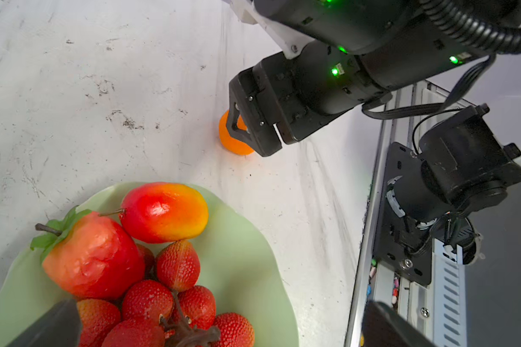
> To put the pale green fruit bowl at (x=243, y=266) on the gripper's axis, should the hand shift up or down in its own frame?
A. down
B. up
A
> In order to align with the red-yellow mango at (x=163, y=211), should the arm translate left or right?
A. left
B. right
A
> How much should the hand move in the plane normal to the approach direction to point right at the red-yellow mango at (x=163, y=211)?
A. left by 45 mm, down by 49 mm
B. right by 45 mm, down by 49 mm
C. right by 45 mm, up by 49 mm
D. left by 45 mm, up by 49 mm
A
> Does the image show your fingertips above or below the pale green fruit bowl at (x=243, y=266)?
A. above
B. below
B
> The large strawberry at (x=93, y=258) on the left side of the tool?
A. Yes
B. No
A
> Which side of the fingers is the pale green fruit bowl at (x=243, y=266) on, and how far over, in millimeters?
Right by 20 mm
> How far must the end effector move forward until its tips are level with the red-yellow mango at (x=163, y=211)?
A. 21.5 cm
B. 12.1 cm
B
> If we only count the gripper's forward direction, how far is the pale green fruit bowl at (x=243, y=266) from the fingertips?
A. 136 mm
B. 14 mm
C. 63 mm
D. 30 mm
A
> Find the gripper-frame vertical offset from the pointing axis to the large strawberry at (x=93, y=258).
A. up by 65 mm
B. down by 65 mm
B
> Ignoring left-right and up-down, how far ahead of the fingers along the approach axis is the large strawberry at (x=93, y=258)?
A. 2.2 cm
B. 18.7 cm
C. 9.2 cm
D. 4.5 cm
C
